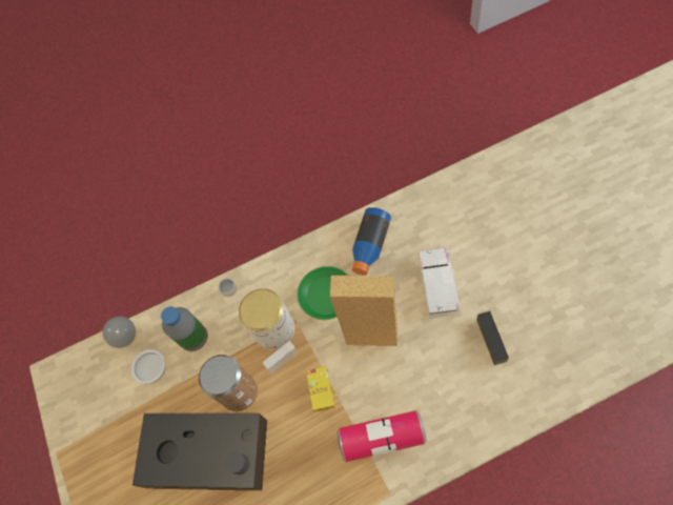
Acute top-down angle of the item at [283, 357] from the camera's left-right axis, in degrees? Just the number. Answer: 39
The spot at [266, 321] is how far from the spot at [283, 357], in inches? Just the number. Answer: 3.5
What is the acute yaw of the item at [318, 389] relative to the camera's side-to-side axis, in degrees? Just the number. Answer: 79
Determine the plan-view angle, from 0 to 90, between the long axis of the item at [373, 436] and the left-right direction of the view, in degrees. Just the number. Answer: 11
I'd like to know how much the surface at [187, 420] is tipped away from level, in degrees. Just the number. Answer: 0
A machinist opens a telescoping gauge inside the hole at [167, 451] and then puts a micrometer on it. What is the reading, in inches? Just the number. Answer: 1.4
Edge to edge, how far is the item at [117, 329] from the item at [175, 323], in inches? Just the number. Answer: 2.8
